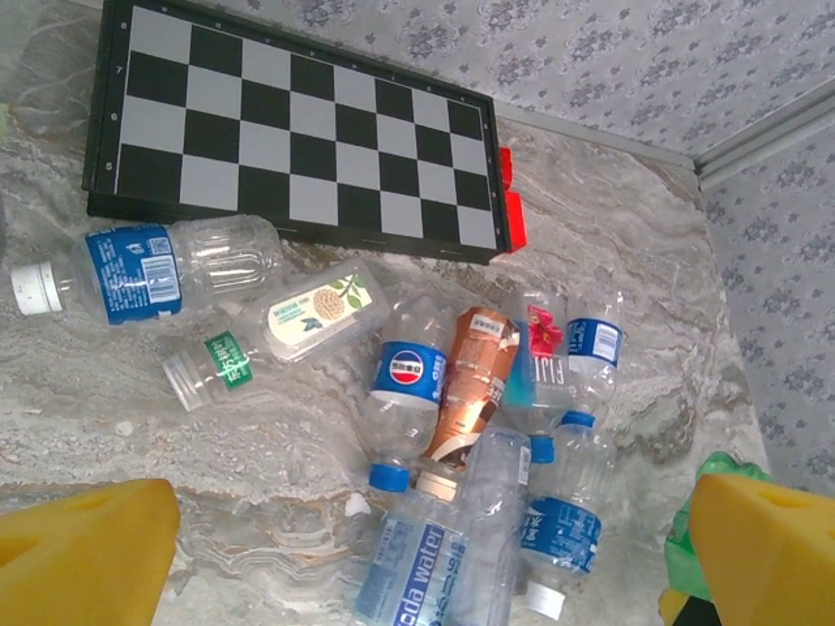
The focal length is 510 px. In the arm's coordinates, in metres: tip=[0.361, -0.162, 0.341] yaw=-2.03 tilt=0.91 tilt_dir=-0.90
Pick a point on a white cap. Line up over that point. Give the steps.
White cap: at (33, 281)
Spot straight below the gripper: (209, 501)
Gap right in the picture ≈ -0.123 m
Gap up in the picture ≈ 0.124 m
Picture right, in the arm's axes = (cos(yaw), sin(yaw)) = (cos(-2.03), sin(-2.03)) = (-0.443, -0.896)
Picture up, in the arm's axes = (-sin(yaw), cos(yaw)) = (0.896, -0.443)
Move = gap right × picture right + gap up × picture up = -0.123 × (-0.443, -0.896) + 0.124 × (0.896, -0.443) = (0.166, 0.055) m
Goal = tip + move = (0.361, -0.162) + (0.166, 0.055) = (0.527, -0.107) m
Length of the move = √(0.166² + 0.055²) = 0.175 m
Lined up before the move (within 0.02 m)? 0.175 ≥ 0.02, so no
